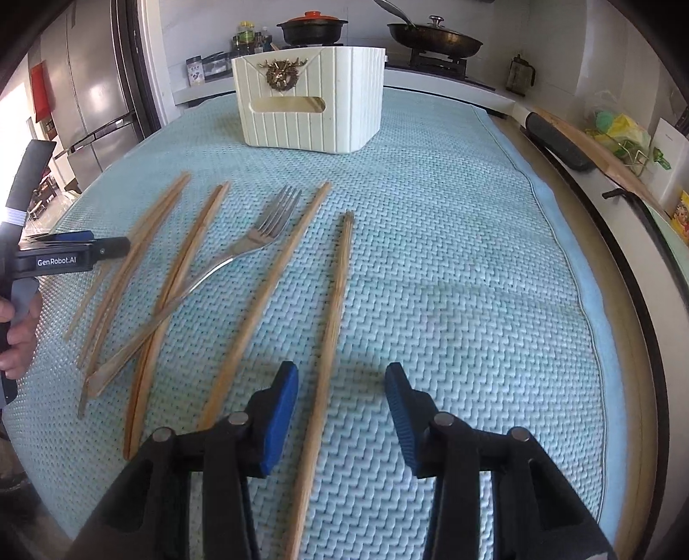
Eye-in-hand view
Q: What's the range from the camera to the spot at pixel (143, 280)? No need to be exact.
A: 158 millimetres
Q: Which sits in front relative to the camera, the spot at pixel (567, 319) or the spot at pixel (237, 121)?
A: the spot at pixel (567, 319)
Q: Which is further into the scene, the spot at pixel (215, 389) or the spot at pixel (393, 290)?
A: the spot at pixel (393, 290)
Q: From this vantage point, how far off is the spot at pixel (291, 353)? No need to be exact.
A: 132 millimetres
